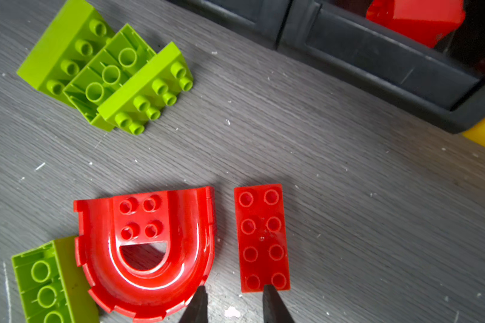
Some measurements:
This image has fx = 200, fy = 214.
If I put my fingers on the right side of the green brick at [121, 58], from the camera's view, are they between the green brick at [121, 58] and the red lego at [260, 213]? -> yes
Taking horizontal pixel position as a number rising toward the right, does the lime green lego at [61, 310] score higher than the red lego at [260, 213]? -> no
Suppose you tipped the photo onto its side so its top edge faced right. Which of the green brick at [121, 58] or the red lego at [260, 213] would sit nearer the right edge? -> the green brick
